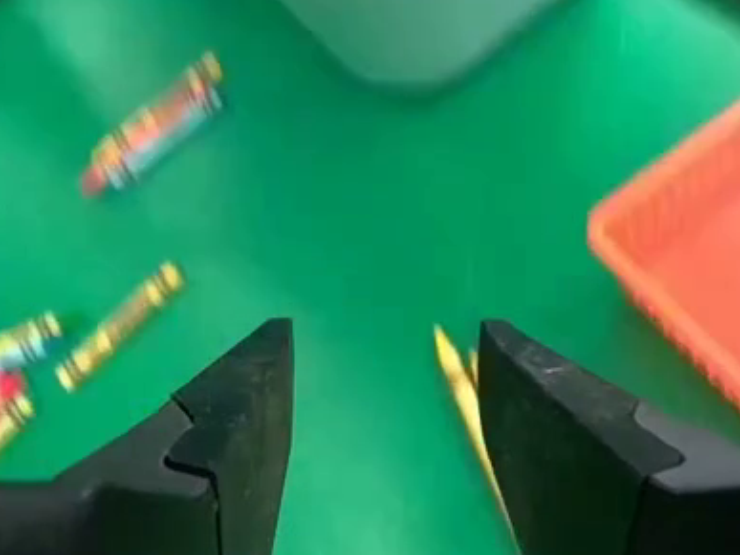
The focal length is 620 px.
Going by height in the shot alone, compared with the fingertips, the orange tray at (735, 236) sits higher.
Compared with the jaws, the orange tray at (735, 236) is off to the right.
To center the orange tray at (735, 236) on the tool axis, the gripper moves 14.0 cm to the right and 2.3 cm down.
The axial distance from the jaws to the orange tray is 12.6 cm.
